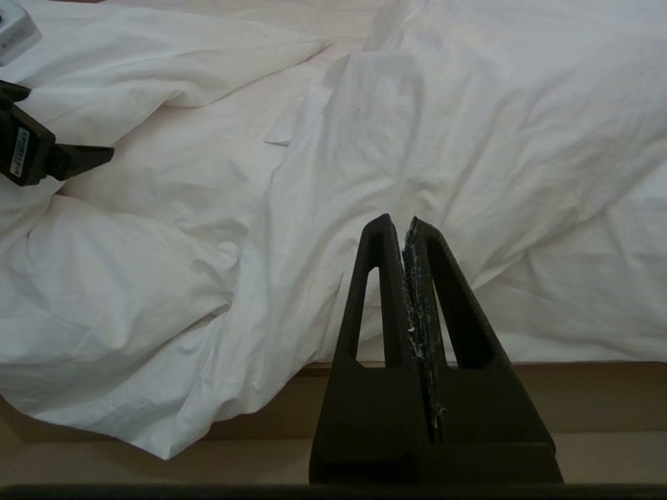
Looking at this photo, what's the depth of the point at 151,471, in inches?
The point at 151,471 sits about 32.3 in away.

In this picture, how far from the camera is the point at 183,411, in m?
I'd estimate 0.428 m.

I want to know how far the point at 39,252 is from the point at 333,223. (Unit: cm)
Close to 25.2 cm.

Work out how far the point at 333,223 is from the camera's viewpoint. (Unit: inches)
Roughly 16.1 in.

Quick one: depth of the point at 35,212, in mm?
Close to 426 mm.

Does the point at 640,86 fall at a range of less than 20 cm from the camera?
no

